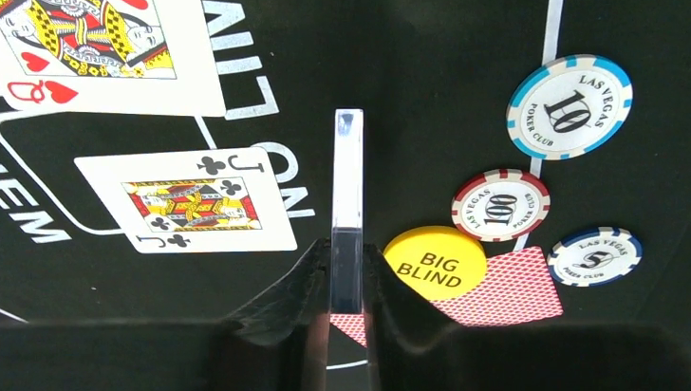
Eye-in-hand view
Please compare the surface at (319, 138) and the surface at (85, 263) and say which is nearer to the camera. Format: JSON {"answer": "surface at (319, 138)"}
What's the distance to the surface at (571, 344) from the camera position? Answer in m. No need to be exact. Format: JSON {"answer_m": 0.03}
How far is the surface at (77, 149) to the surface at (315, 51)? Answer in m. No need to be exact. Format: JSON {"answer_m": 0.11}
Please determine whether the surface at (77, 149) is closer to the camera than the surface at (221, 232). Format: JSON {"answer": true}
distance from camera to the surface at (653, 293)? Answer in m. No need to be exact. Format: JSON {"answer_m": 0.20}
